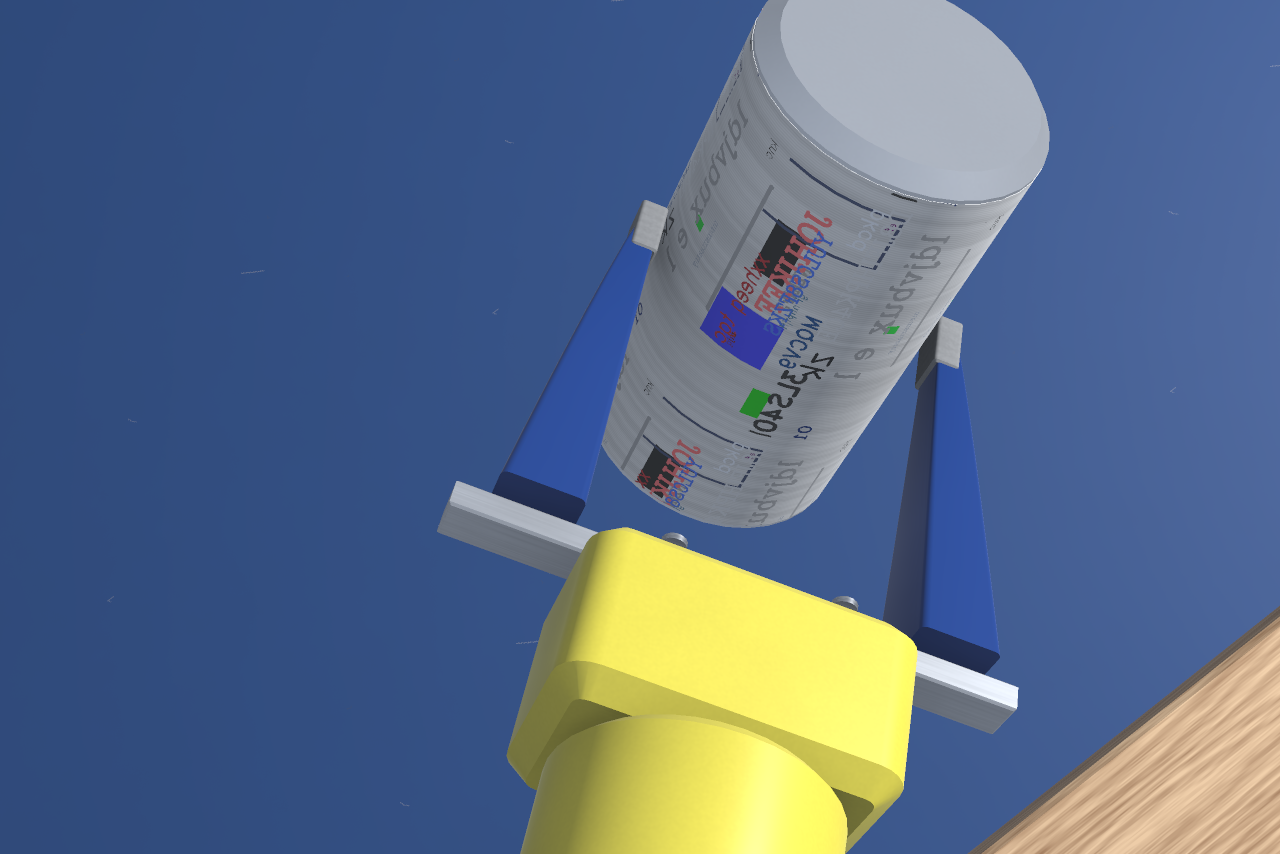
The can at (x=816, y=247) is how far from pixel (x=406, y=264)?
Taking depth into account, pixel (x=406, y=264) and the can at (x=816, y=247) are 100.9 centimeters apart.
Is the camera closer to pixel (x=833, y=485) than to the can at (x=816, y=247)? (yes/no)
no
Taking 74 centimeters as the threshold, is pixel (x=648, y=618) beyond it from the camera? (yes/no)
no
